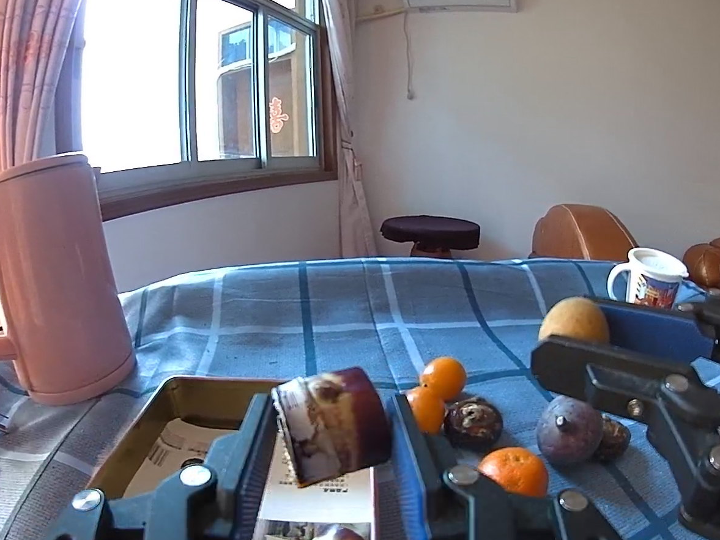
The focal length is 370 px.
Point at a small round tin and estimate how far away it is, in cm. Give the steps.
Position in the image: (335, 428)
Opposite edges: (283, 437), (383, 408)
Apparent size = √((383 − 283)² + (437 − 408)²) = 104 px
Real size ≈ 3.0 cm
Depth = focal length × real size / apparent size = 370 × 3.0 / 104 = 10.7 cm
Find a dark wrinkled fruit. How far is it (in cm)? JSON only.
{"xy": [570, 425], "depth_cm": 19.4}
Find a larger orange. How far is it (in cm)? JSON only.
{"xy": [515, 469], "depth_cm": 17.6}
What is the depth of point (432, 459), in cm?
8.5
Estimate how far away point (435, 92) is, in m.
2.172
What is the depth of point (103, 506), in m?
0.063
